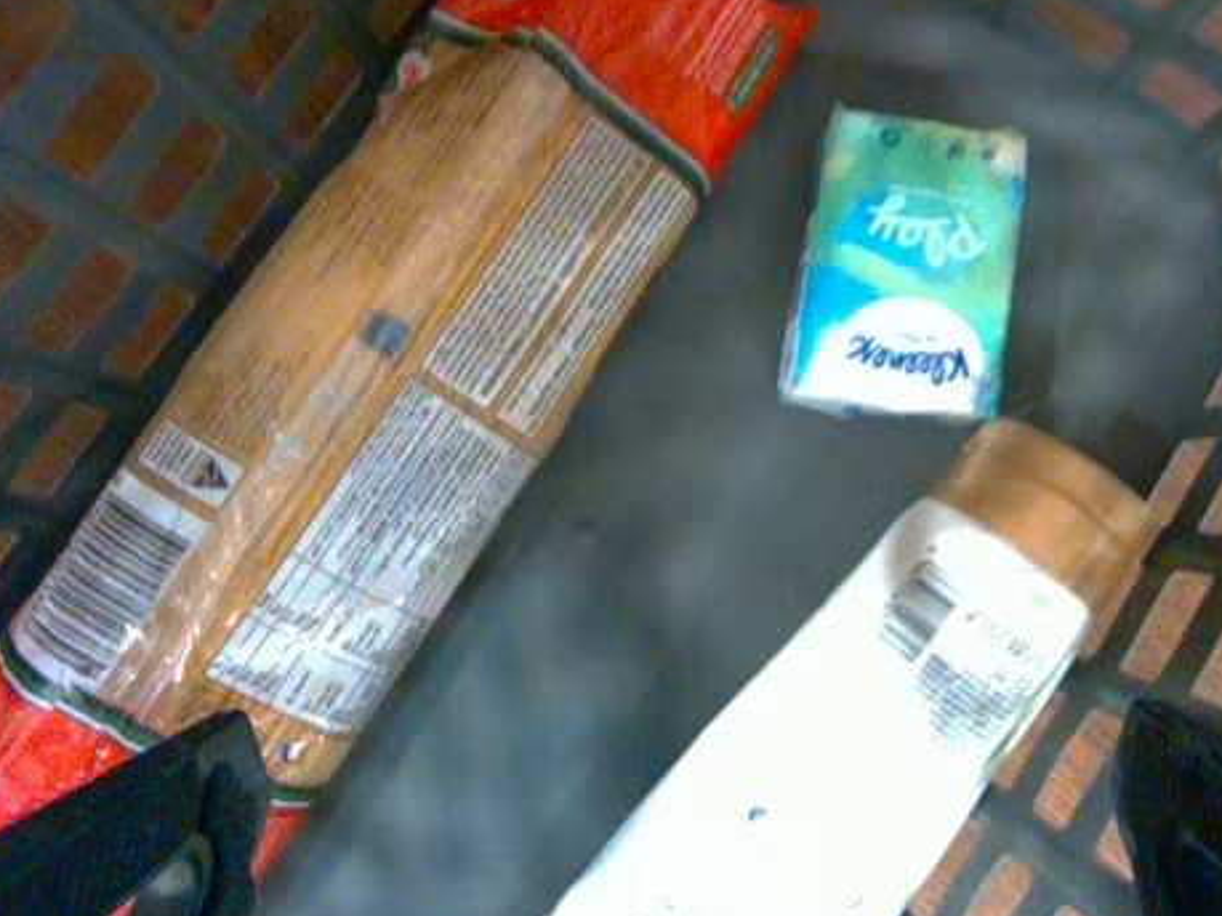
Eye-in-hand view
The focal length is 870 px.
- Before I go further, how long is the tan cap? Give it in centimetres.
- around 4.5 cm
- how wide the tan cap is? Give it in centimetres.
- Just about 2.6 cm.
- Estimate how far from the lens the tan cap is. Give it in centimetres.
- Looks like 19.8 cm.
